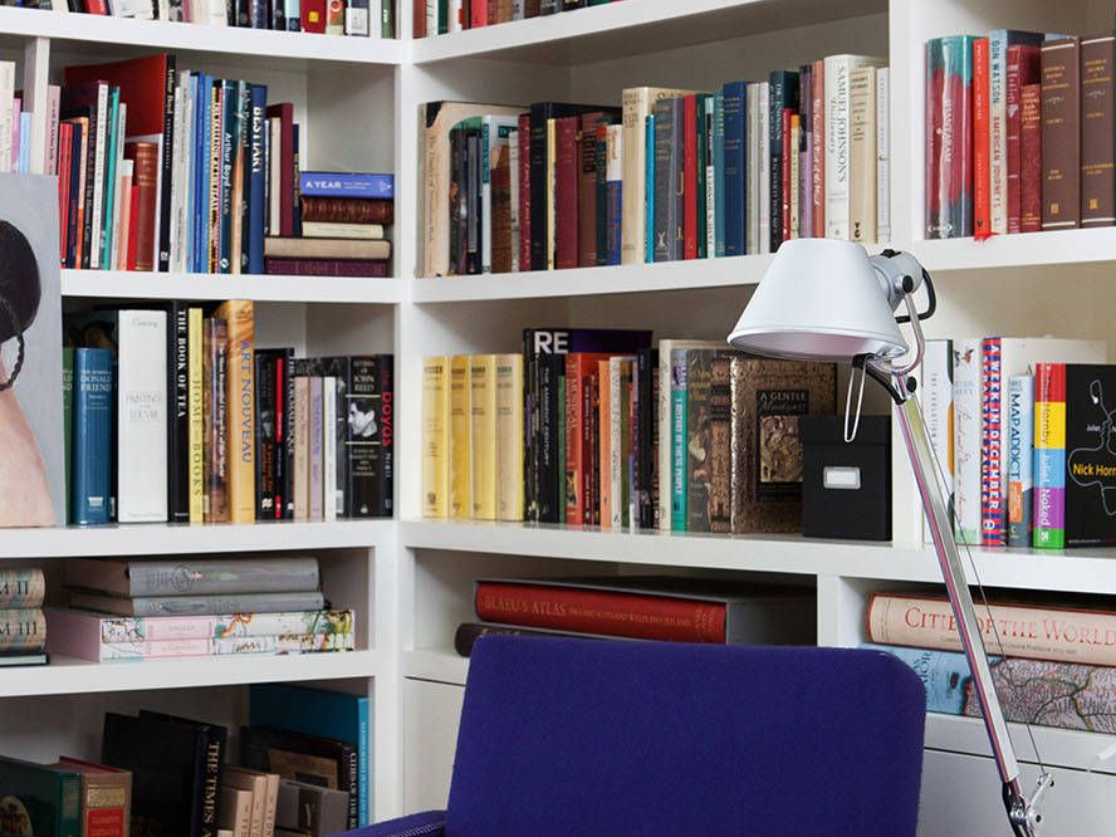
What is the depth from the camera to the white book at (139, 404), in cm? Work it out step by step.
Opposite edges: (142, 309), (142, 523)
Real span parallel to the image plane ≈ 33.7 cm
Span in pixels = 523 − 309 = 214 px
Focal length ≈ 2440 px
Distance from the camera = focal length × real span / span in pixels = 2440 × 33.7 / 214 = 384.2 cm
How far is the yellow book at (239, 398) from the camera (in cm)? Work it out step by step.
Opposite edges: (235, 299), (239, 525)
Real span parallel to the image plane ≈ 36.3 cm
Span in pixels = √((239 − 235)² + (525 − 299)²) = 226 px
Distance from the camera = focal length × real span / span in pixels = 2440 × 36.3 / 226 = 391.9 cm
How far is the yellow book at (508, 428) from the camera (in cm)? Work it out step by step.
Opposite edges: (509, 353), (511, 522)
Real span parallel to the image plane ≈ 26.9 cm
Span in pixels = √((511 − 509)² + (522 − 353)²) = 169 px
Distance from the camera = focal length × real span / span in pixels = 2440 × 26.9 / 169 = 388.4 cm
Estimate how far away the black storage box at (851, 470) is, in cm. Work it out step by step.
Opposite edges: (842, 414), (842, 540)
Real span parallel to the image plane ≈ 16.7 cm
Span in pixels = 540 − 414 = 126 px
Distance from the camera = focal length × real span / span in pixels = 2440 × 16.7 / 126 = 323.4 cm
